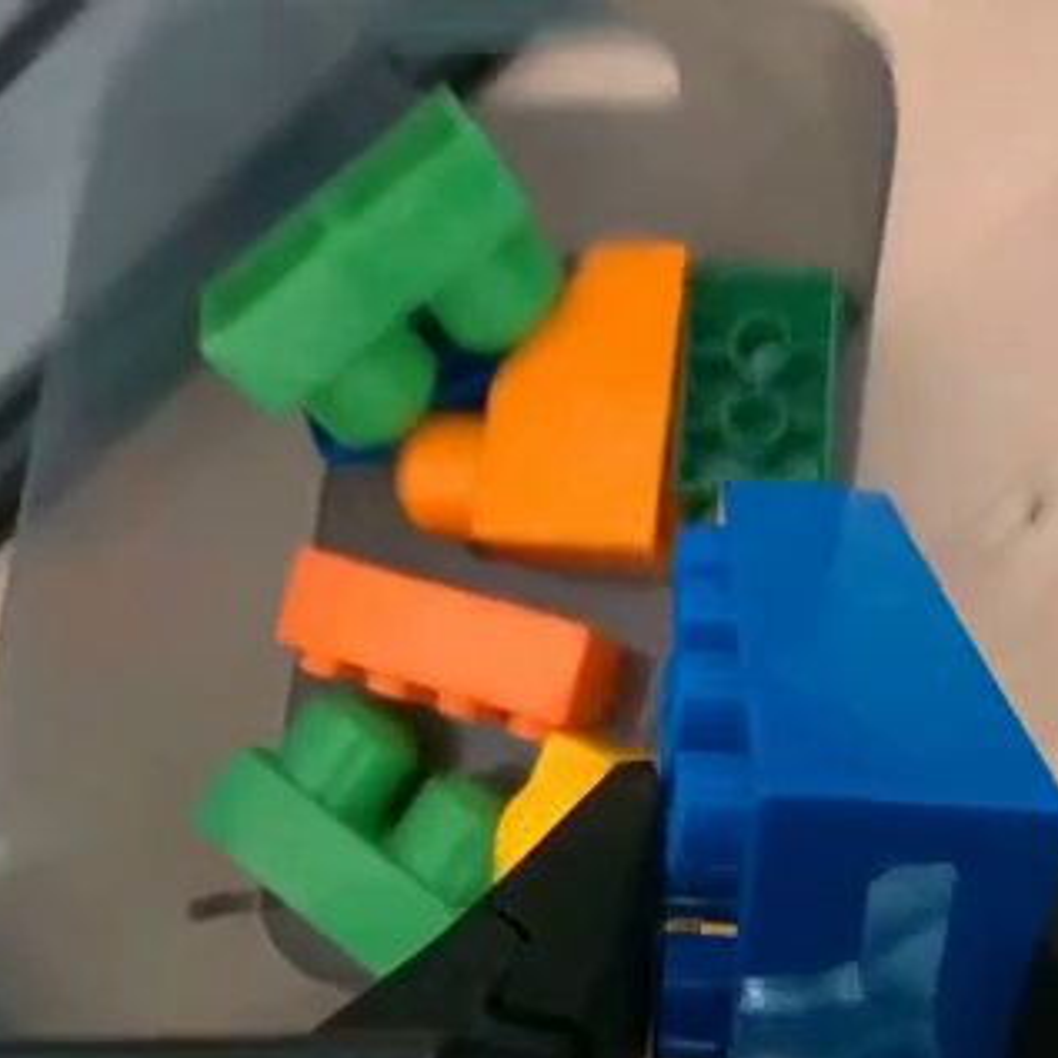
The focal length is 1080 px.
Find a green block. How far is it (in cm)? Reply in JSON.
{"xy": [765, 312], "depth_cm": 22.6}
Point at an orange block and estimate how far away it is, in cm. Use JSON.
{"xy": [438, 645], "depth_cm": 21.2}
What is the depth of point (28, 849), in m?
0.193
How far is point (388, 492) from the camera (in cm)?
25.6
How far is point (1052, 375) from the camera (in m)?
0.237
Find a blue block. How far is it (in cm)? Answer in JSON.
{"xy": [869, 819], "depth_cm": 6.8}
